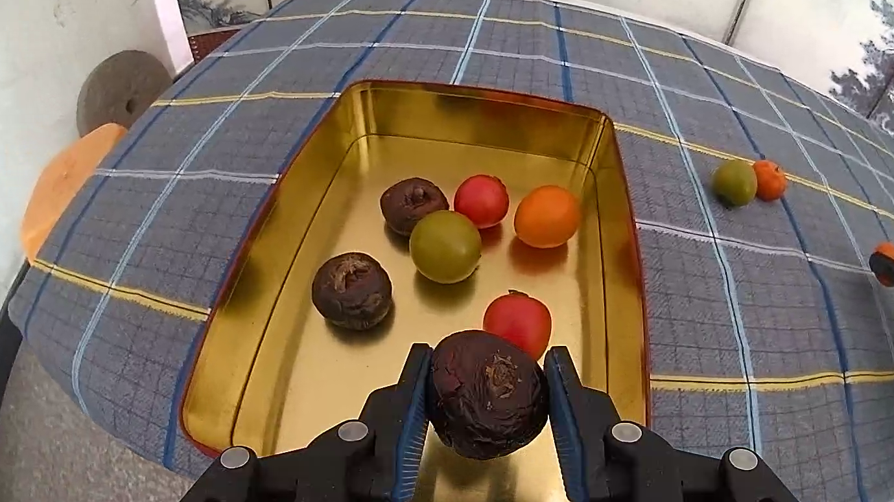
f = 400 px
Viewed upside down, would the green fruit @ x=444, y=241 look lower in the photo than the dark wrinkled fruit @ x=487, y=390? yes
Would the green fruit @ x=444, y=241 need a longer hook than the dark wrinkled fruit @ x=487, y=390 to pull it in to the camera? yes
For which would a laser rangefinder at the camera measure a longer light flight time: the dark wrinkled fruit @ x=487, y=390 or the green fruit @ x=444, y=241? the green fruit
